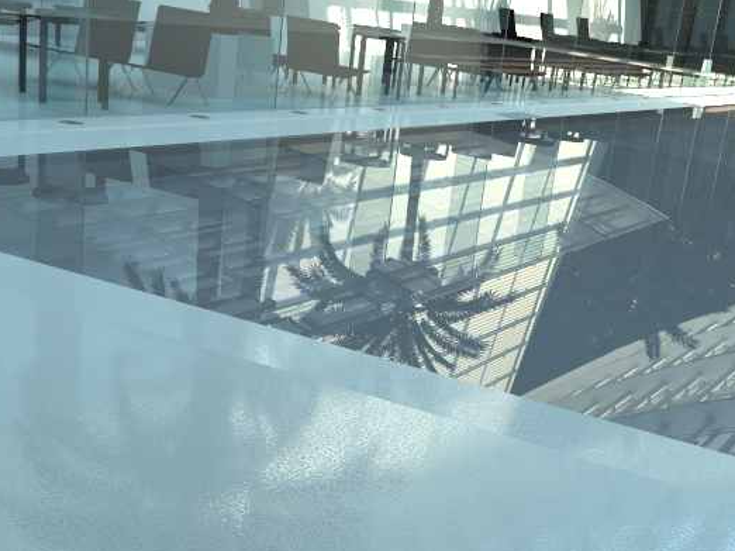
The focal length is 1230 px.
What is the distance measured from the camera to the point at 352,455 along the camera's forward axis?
392 cm

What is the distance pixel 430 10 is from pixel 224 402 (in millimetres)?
12215

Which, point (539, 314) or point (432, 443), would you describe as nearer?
point (432, 443)

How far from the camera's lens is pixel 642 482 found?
13.0ft

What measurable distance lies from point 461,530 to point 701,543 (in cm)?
74

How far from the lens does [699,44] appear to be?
87.7ft

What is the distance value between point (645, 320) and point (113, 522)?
381cm

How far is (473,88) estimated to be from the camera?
57.2 feet

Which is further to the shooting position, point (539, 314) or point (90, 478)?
point (539, 314)

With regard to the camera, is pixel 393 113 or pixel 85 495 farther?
pixel 393 113

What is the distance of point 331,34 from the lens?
1398 centimetres

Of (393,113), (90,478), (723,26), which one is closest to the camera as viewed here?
(90,478)

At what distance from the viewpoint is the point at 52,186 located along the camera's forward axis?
794cm

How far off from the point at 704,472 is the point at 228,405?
5.51 feet

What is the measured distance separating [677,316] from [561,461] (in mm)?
2727

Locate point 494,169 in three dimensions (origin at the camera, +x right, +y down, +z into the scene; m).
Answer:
(1.16, -0.95, 11.35)

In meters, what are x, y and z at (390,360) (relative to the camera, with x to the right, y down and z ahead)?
(0.10, 0.35, 5.15)

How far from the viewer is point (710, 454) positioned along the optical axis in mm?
4432

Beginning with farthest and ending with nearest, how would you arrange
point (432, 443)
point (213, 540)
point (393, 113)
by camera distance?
point (393, 113)
point (432, 443)
point (213, 540)

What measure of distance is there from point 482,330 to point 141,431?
2274 mm

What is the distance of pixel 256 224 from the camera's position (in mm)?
7575

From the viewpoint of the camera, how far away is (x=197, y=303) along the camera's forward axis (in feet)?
18.6

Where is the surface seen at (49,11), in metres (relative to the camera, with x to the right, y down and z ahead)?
(-2.49, -2.04, 10.32)
